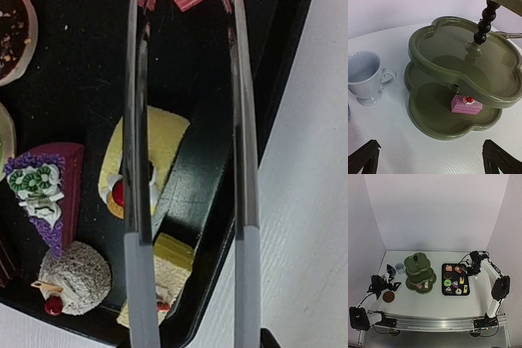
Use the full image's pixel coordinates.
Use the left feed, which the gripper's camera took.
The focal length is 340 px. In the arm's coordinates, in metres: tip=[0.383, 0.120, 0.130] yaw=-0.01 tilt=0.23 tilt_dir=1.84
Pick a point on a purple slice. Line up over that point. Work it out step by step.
Purple slice: pixel (55, 179)
Where the gripper would land: (210, 207)
Offset right in the picture ≈ -0.088 m
Offset up in the picture ≈ 0.028 m
Picture right, in the arm's axes = (cos(yaw), sin(yaw)) = (cos(-0.01), sin(-0.01)) = (1.000, -0.010)
Picture up, in the arm's axes = (-sin(yaw), cos(yaw)) = (0.010, 1.000)
Move = offset right × picture right + offset up × picture up = -0.088 × (1.000, -0.010) + 0.028 × (0.010, 1.000) = (-0.088, 0.029) m
New position = tip + move = (0.383, 0.120) + (-0.088, 0.029) = (0.295, 0.149) m
Distance to move = √((-0.088)² + 0.029²) = 0.093 m
Lined up before the move (within 0.02 m)? 0.093 ≥ 0.02, so no
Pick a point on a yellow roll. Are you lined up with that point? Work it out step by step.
Yellow roll: pixel (163, 145)
Where the gripper would land: (210, 207)
Offset right in the picture ≈ -0.021 m
Offset up in the picture ≈ 0.048 m
Picture right, in the arm's axes = (cos(yaw), sin(yaw)) = (cos(-0.01), sin(-0.01)) = (1.000, -0.010)
Picture up, in the arm's axes = (-sin(yaw), cos(yaw)) = (0.010, 1.000)
Move = offset right × picture right + offset up × picture up = -0.021 × (1.000, -0.010) + 0.048 × (0.010, 1.000) = (-0.021, 0.048) m
New position = tip + move = (0.383, 0.120) + (-0.021, 0.048) = (0.362, 0.168) m
Distance to move = √((-0.021)² + 0.048²) = 0.052 m
Lined up (within 0.02 m)? 0.052 ≥ 0.02, so no
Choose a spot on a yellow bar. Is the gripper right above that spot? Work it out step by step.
Yellow bar: pixel (173, 257)
Where the gripper would land: (210, 207)
Offset right in the picture ≈ -0.022 m
Offset up in the picture ≈ -0.024 m
Picture right, in the arm's axes = (cos(yaw), sin(yaw)) = (cos(-0.01), sin(-0.01)) = (1.000, -0.010)
Picture up, in the arm's axes = (-sin(yaw), cos(yaw)) = (0.010, 1.000)
Move = offset right × picture right + offset up × picture up = -0.022 × (1.000, -0.010) + (-0.024) × (0.010, 1.000) = (-0.022, -0.024) m
New position = tip + move = (0.383, 0.120) + (-0.022, -0.024) = (0.361, 0.096) m
Distance to move = √((-0.022)² + (-0.024)²) = 0.033 m
Lined up (within 0.02 m)? 0.033 ≥ 0.02, so no
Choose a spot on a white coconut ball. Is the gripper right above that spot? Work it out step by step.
White coconut ball: pixel (79, 277)
Where the gripper would land: (210, 207)
Offset right in the picture ≈ -0.087 m
Offset up in the picture ≈ -0.043 m
Picture right, in the arm's axes = (cos(yaw), sin(yaw)) = (cos(-0.01), sin(-0.01)) = (1.000, -0.010)
Picture up, in the arm's axes = (-sin(yaw), cos(yaw)) = (0.010, 1.000)
Move = offset right × picture right + offset up × picture up = -0.087 × (1.000, -0.010) + (-0.043) × (0.010, 1.000) = (-0.087, -0.042) m
New position = tip + move = (0.383, 0.120) + (-0.087, -0.042) = (0.296, 0.078) m
Distance to move = √((-0.087)² + (-0.042)²) = 0.097 m
Lined up (within 0.02 m)? 0.097 ≥ 0.02, so no
